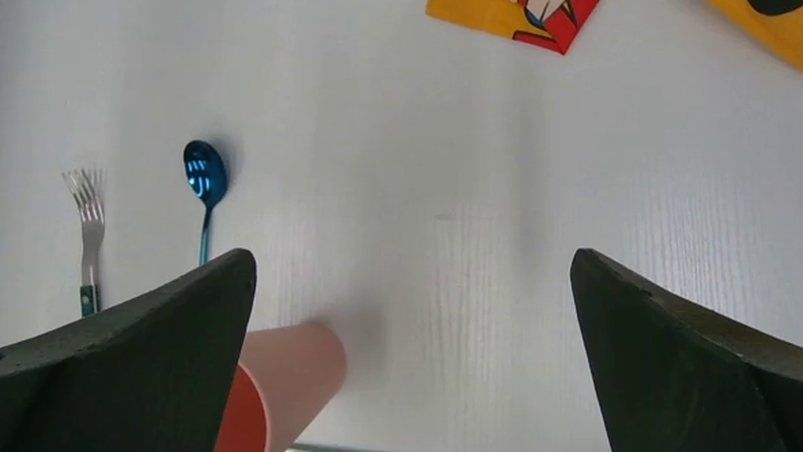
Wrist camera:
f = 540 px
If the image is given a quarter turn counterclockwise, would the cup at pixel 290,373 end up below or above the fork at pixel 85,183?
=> above
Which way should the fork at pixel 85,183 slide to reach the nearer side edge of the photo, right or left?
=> left
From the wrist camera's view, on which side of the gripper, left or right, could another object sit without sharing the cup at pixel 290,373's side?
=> right
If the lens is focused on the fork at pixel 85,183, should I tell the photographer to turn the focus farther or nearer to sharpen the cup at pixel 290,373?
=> nearer
